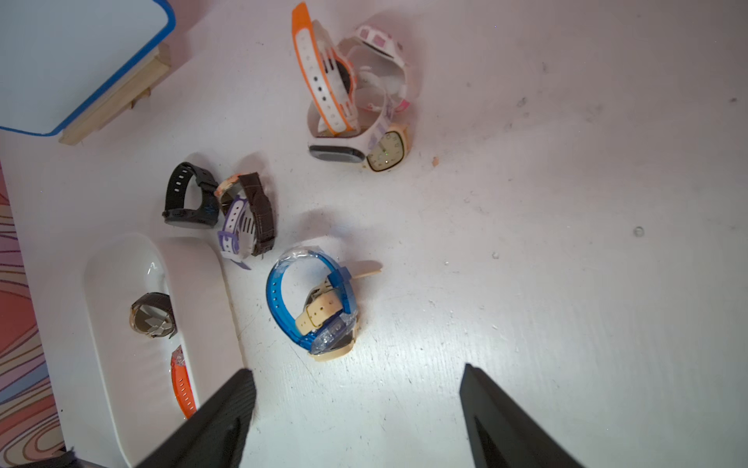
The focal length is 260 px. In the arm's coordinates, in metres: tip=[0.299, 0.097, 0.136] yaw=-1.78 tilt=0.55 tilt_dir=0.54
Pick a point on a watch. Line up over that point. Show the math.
Watch: pixel (201, 218)
Going straight down, the gripper lands at: (424, 290)
Offset right in the picture ≈ -0.219 m
Offset up in the picture ≈ 0.052 m
Picture right, in the arm's axes = (cos(yaw), sin(yaw)) = (cos(-1.78), sin(-1.78)) = (-0.208, -0.978)
Picture up, in the arm's axes = (-sin(yaw), cos(yaw)) = (0.978, -0.208)
Move = offset right × picture right + offset up × picture up = -0.219 × (-0.208, -0.978) + 0.052 × (0.978, -0.208) = (0.096, 0.203) m
New position = tip + move = (0.299, 0.097) + (0.096, 0.203) = (0.395, 0.300) m
Distance to move = √(0.096² + 0.203²) = 0.225 m
Already lined up (within 0.02 m)? 0.225 ≥ 0.02, so no
